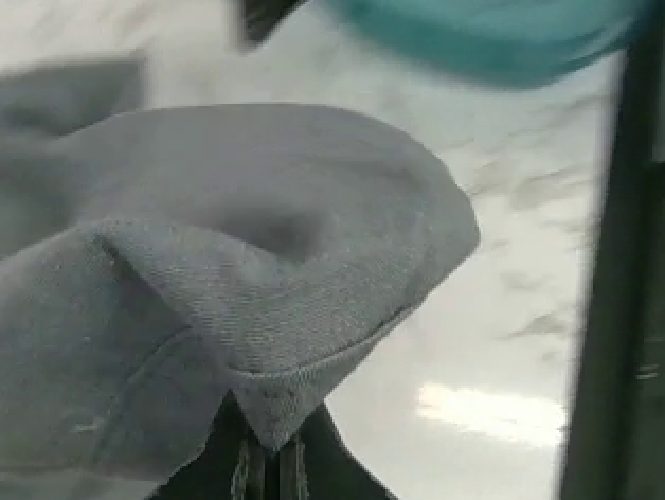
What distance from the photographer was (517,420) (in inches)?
21.37

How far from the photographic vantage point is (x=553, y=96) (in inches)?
24.89

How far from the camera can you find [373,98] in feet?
2.09

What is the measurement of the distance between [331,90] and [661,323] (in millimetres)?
289

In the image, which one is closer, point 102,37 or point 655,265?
point 655,265

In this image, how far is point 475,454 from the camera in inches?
21.06

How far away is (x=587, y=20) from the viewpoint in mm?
626

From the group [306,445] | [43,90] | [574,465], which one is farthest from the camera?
[43,90]

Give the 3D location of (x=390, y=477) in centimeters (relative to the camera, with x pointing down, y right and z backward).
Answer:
(14.7, 3.7, -53.1)

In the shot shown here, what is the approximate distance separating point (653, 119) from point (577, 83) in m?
0.06

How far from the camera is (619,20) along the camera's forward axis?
0.58 metres

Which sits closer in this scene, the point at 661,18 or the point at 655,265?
the point at 655,265

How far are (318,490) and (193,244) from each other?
0.150 feet

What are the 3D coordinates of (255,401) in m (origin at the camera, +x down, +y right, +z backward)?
(0.021, -0.011, -0.114)

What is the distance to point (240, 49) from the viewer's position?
0.66 metres

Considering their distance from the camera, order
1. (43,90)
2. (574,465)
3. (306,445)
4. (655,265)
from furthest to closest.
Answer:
(43,90)
(655,265)
(574,465)
(306,445)

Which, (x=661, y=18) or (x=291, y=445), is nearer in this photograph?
(x=291, y=445)

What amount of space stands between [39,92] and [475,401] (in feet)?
1.30

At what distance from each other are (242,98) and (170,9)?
10.6cm

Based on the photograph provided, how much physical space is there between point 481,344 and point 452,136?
15.8 cm

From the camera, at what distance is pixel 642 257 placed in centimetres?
58.2

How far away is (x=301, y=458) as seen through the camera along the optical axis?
0.337 ft

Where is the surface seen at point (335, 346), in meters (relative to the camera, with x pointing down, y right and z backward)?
(0.013, 0.000, -0.114)
